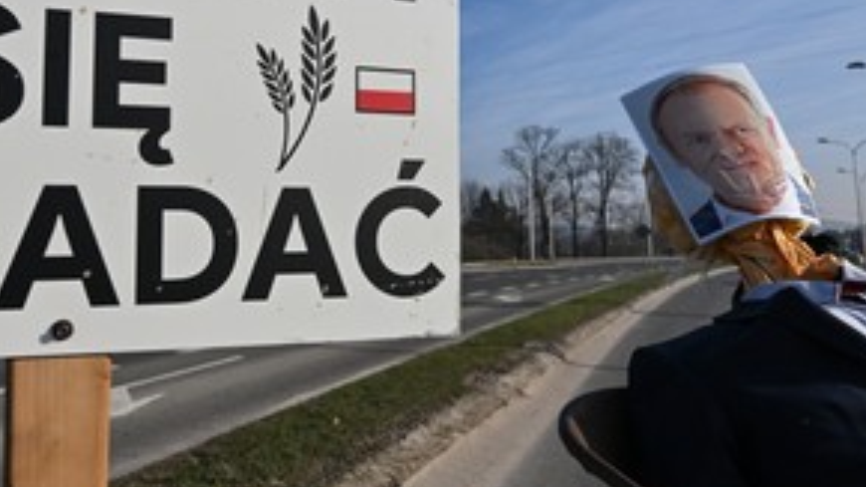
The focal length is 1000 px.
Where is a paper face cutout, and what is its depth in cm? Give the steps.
Pixel: (721, 150)
Edge pixels: (658, 79), (810, 222)
Span in the image = sqrt((810 - 658)^2 + (222 - 79)^2) = 209 px
Physical span: about 27.3 cm
Depth = focal length * physical span / span in the image = 1000 * 27.3 / 209 = 130.6 cm
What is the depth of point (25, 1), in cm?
121.5
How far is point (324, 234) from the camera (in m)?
1.30
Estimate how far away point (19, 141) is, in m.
1.19
